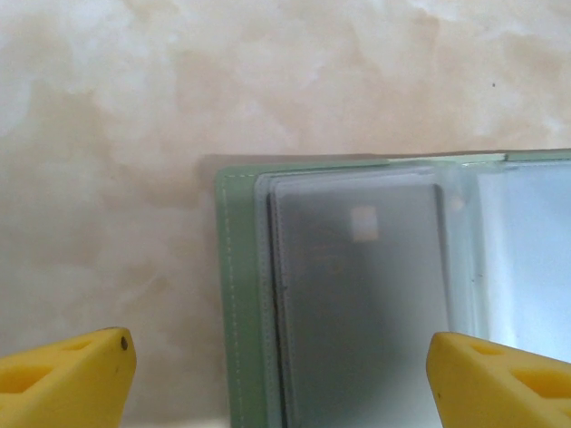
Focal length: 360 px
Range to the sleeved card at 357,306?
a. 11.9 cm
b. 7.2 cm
a
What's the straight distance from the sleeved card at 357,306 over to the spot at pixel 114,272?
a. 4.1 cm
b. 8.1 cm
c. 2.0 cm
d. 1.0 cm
b
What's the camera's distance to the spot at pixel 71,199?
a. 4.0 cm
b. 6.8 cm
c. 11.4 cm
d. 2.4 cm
c
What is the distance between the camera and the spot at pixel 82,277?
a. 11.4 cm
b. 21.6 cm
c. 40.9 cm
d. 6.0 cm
a
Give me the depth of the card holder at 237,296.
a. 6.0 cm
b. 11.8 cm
b
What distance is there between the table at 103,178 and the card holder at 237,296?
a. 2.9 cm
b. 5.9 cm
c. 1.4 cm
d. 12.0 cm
b
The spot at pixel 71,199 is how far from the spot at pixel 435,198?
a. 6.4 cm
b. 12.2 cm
b
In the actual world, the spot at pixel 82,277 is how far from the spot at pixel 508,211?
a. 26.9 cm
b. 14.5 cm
b
